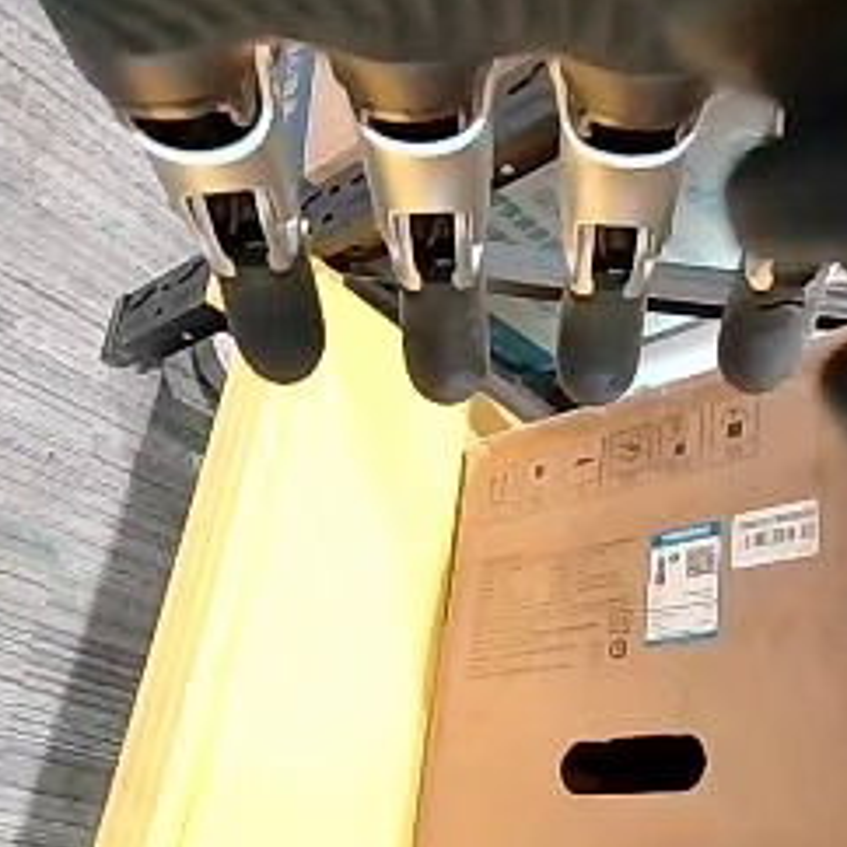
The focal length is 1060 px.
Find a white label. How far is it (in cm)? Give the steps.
Location: (775, 533)
Opposite edges: (732, 542), (818, 526)
Apparent size = √((818 - 732)² + (542 - 526)²) = 87 px
True size ≈ 4.2 cm
Distance from the camera = focal length × true size / apparent size = 1060 × 4.2 / 87 = 51.2 cm
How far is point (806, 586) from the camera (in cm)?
48.7
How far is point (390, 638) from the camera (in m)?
0.594
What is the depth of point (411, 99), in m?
0.124
